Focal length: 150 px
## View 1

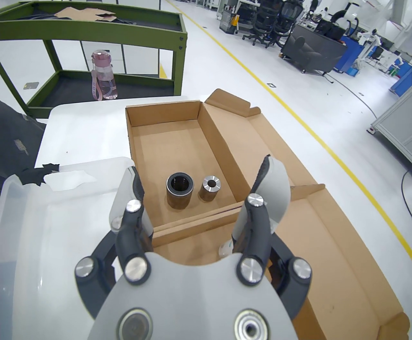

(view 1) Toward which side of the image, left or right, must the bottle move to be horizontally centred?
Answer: right
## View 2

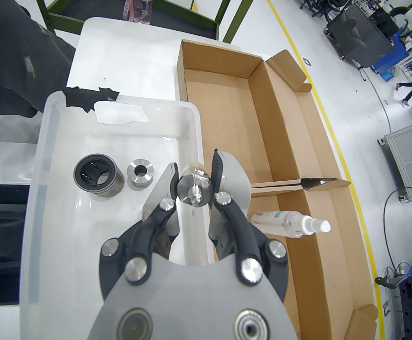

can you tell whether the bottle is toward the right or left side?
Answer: right
